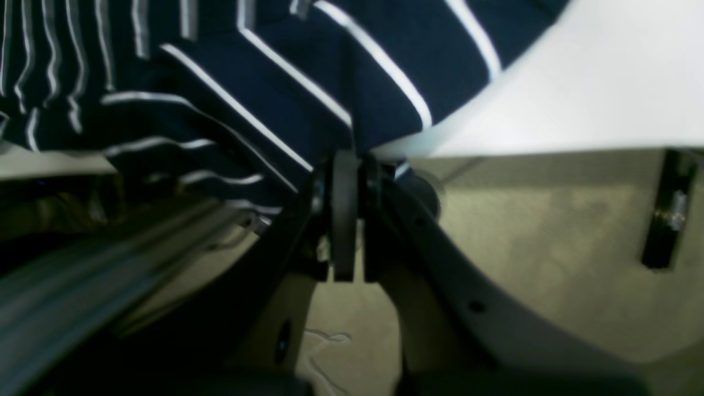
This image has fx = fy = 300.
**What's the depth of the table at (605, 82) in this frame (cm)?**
15.3 centimeters

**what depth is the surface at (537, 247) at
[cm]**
96.7 centimeters

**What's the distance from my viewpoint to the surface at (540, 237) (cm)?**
95.5 centimeters

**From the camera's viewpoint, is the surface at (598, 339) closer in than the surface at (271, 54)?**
no

